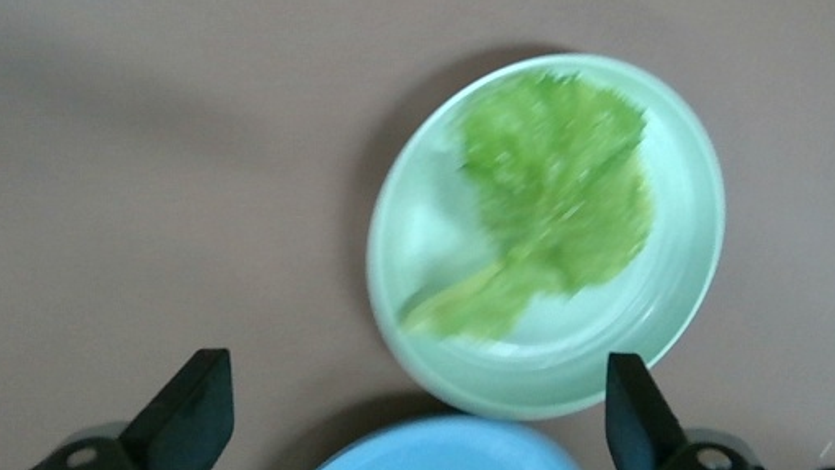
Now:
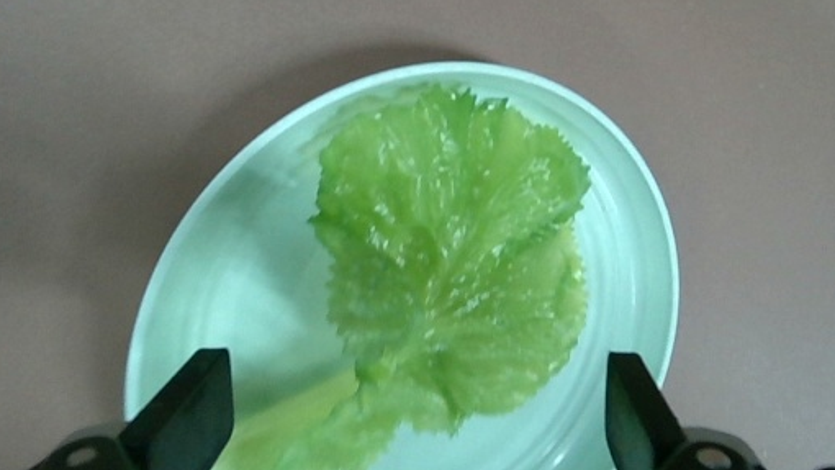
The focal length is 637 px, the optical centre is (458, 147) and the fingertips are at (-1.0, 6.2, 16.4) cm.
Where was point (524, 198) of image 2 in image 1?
[595, 139]
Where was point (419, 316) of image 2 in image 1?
[537, 223]
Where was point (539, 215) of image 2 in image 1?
[607, 149]
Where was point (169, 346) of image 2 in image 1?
[389, 253]
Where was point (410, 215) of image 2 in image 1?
[521, 158]
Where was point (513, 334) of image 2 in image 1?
[602, 230]
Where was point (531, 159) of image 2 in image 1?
[597, 112]
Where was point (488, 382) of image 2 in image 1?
[590, 262]
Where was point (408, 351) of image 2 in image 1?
[532, 245]
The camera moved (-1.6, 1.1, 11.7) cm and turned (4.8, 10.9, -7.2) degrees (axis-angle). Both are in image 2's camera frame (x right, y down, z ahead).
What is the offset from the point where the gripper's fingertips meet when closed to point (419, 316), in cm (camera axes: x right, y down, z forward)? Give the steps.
In image 1: (537, 223)
Lens distortion: small
Corrected for the turn = (537, 223) rotated by (-4.8, -10.9, 7.2) degrees = (402, 279)
Parallax in y = 279 - 316 = -37 px
Pixels from centre = 279 - 147 = 132 px
Depth = (focal length * move down - pixels from centre * move ahead) / parallax = (637 * 1.1 - 132 * 11.7) / (-37) = (700.7 - 1544.4) / (-37) = -843.7 / (-37) = 22.8 cm
Right of the camera = (x - centre x) * depth / focal length = (419 - 458) * 22.8 / 637 = -1.4 cm
Down from the camera = (y - centre y) * depth / focal length = (316 - 147) * 22.8 / 637 = 6.0 cm
Offset = (right, down, depth) - fingertips = (-1.4, 6.0, 22.8) - (-1.0, 6.2, 16.4) = (-0.4, -0.2, 6.4) cm
Between the fingers? no
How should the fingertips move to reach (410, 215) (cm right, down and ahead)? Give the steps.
In image 1: (521, 158)
Lens distortion: small, but there's too little parallax to triangulate reliably
Estimated depth ~ 21.2 cm
Right of the camera = (x - centre x) * depth / focal length = (410 - 458) * 21.2 / 637 = -1.6 cm
Down from the camera = (y - centre y) * depth / focal length = (215 - 147) * 21.2 / 637 = 2.3 cm
Offset = (right, down, depth) - fingertips = (-1.6, 2.3, 21.2) - (-1.0, 6.2, 16.4) = (-0.6, -3.9, 4.8) cm
Between the fingers? no
